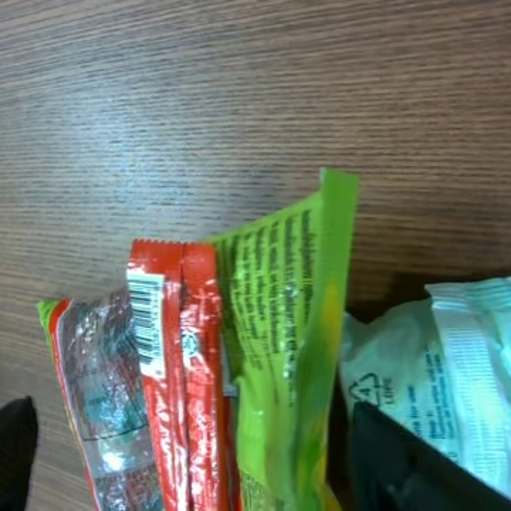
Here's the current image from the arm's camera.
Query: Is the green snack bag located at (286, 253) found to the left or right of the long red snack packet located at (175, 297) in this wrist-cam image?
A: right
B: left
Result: A
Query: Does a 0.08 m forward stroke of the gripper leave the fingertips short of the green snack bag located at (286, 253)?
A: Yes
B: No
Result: B
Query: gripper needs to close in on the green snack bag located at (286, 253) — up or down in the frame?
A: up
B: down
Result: A
